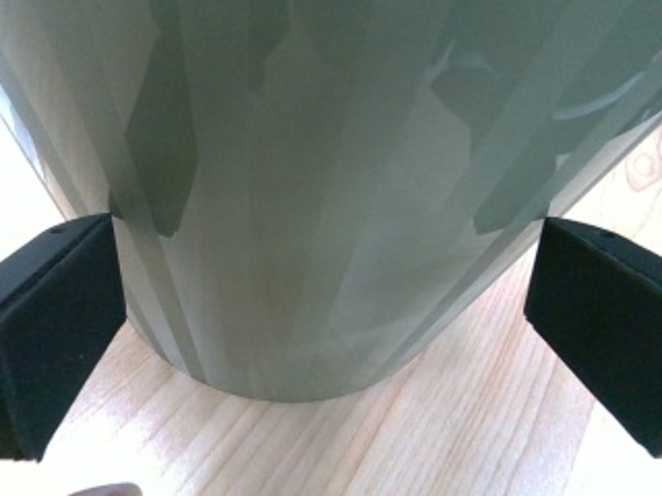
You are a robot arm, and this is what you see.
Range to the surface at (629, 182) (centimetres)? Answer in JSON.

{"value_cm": 29.2}

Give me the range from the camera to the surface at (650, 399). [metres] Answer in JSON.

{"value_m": 0.072}

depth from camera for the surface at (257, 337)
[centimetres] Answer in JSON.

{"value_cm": 12.7}

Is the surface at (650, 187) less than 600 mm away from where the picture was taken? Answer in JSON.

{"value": true}

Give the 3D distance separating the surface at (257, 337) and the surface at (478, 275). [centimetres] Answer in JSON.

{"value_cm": 6.2}

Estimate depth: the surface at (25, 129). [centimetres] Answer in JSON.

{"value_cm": 8.9}

